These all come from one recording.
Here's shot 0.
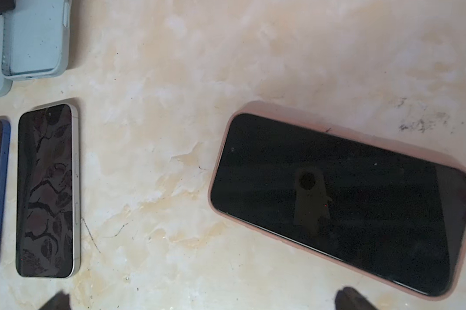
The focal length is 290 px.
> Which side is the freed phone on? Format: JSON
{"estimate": "right"}
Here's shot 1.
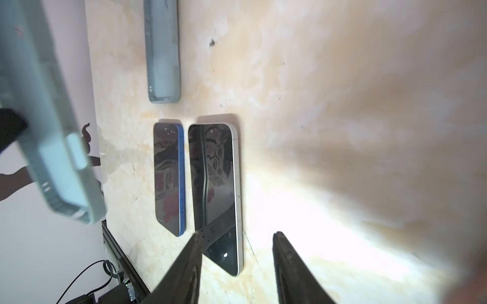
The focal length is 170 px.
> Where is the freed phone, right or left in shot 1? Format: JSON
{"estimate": "left"}
